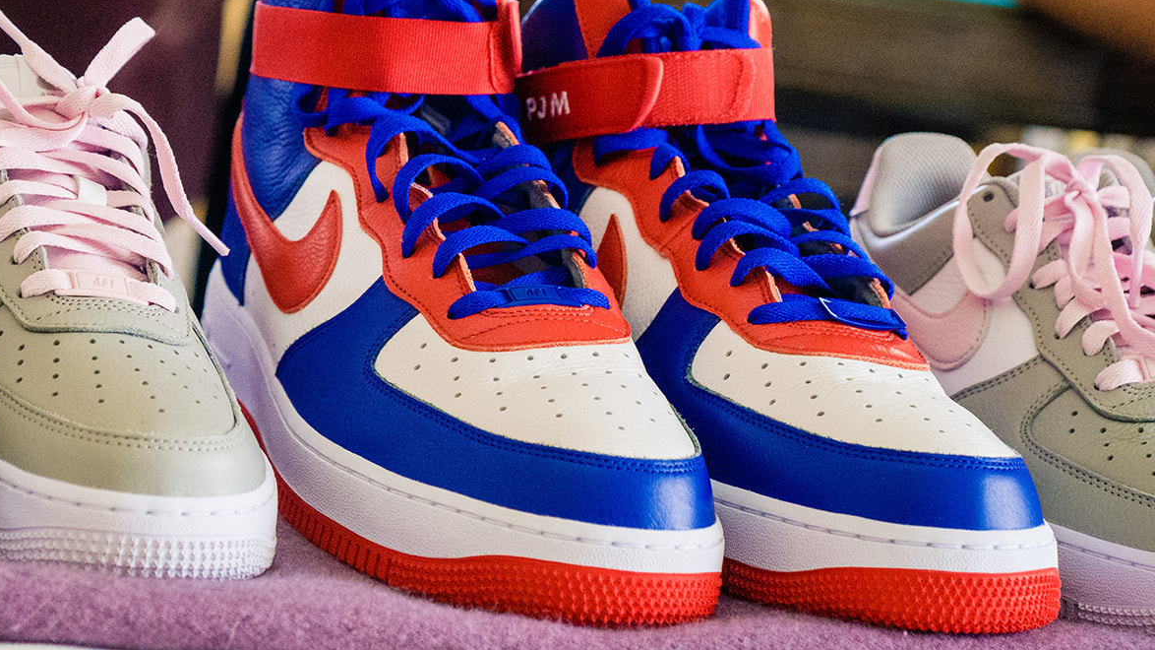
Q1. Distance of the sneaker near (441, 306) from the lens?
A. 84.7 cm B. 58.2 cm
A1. B

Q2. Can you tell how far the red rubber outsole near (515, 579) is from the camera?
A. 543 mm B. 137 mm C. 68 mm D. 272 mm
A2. A

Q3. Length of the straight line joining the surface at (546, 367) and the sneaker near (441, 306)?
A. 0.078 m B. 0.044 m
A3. B

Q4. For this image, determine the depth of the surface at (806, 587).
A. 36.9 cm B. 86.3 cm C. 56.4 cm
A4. C

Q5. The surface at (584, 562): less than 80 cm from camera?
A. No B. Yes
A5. B

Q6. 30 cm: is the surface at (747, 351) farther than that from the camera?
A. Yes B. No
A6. A

